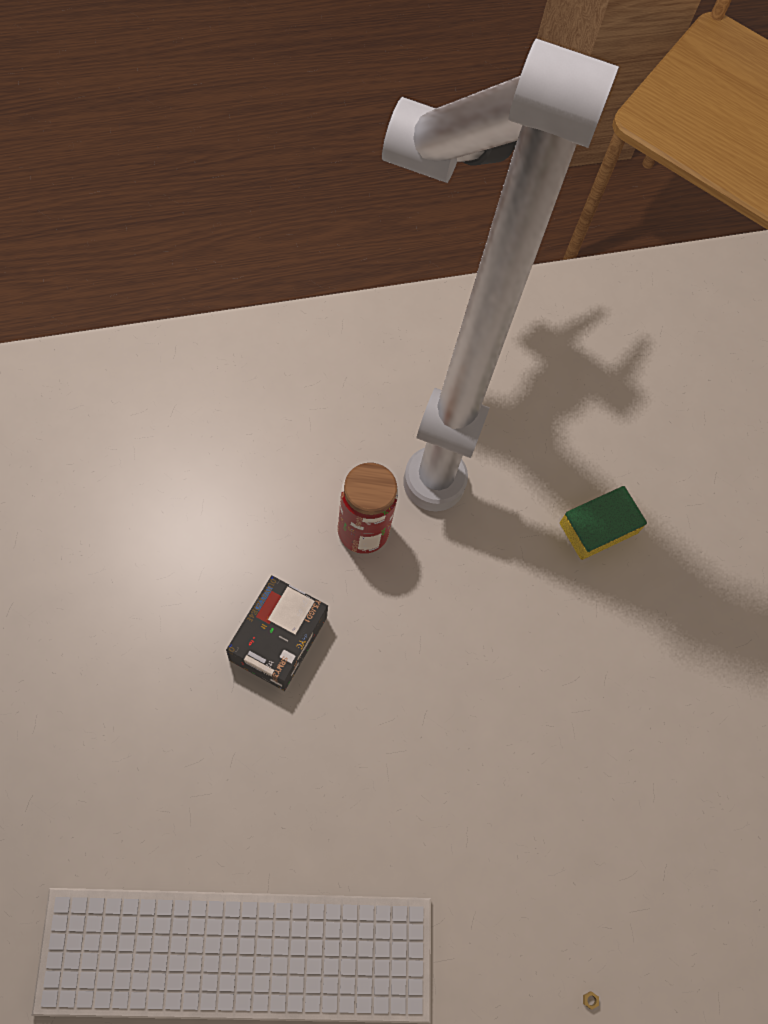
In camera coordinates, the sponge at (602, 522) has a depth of 4.4 ft.
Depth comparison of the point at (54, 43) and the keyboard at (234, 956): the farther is the point at (54, 43).
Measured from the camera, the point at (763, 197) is 6.5 ft away.
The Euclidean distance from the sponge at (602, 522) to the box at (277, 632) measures 1.5 ft.
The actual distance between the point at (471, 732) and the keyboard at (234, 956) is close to 1.2 ft.
